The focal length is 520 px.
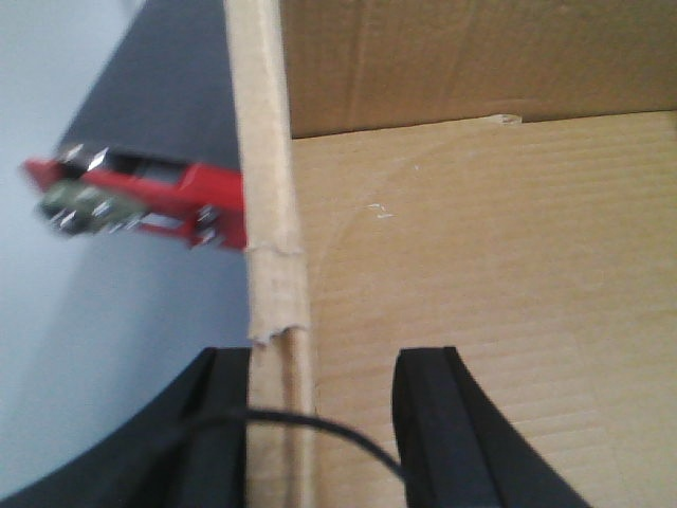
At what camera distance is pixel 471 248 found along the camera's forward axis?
29.0 centimetres

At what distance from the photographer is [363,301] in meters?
0.286

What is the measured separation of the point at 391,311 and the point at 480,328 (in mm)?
46

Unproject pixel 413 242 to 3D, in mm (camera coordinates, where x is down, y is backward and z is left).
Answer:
(7, -295, -48)

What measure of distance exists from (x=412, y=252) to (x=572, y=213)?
9.9cm

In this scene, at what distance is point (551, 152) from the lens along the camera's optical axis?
0.327 m

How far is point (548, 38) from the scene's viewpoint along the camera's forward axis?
0.269 m

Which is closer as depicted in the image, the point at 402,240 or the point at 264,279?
the point at 264,279

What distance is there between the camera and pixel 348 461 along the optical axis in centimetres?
24.5

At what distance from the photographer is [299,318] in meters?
0.092

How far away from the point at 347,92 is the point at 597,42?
0.136 meters

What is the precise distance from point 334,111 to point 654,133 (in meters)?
0.205

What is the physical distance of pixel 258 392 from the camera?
0.293ft

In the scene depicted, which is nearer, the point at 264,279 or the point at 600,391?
the point at 264,279

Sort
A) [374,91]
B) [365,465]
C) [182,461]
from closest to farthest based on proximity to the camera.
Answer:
[182,461]
[365,465]
[374,91]

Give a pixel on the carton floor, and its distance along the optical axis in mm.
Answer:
(476, 266), 285 mm

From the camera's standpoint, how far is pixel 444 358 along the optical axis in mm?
99

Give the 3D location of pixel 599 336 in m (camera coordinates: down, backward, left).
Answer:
(0.056, -0.279, -0.143)
